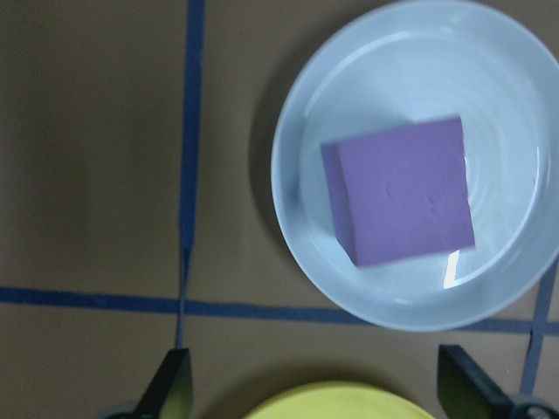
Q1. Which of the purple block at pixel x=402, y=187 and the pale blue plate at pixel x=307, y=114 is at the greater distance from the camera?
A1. the pale blue plate

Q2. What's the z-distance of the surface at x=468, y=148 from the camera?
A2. approx. 10.1 in

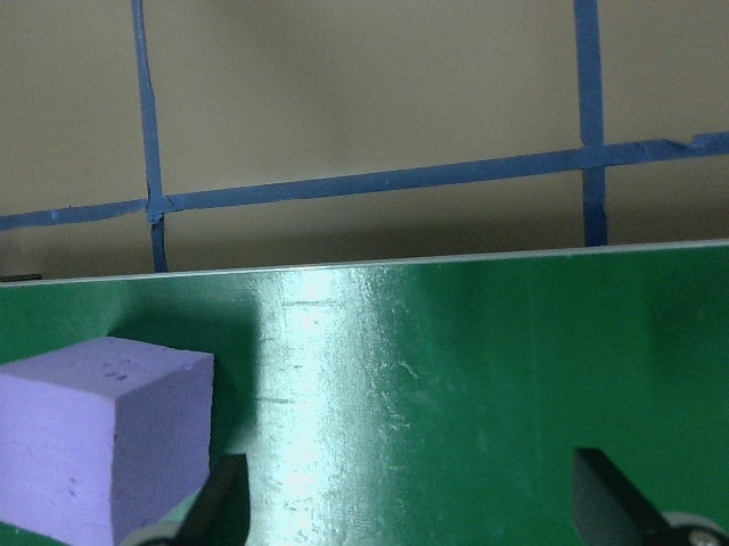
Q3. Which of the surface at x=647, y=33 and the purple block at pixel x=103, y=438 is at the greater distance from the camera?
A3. the surface at x=647, y=33

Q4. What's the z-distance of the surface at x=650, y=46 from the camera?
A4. approx. 9.4 in

